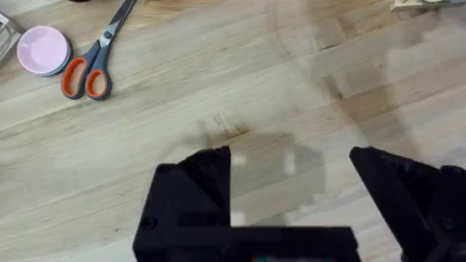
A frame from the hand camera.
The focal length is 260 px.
[request] Would the small pink round dish make it through a 8 inches-wide passage? True or false?
[reply] True.
[request] Tell me the distance between the camera and the small pink round dish. Use inches. Leave out the unit.
[reply] 17.1
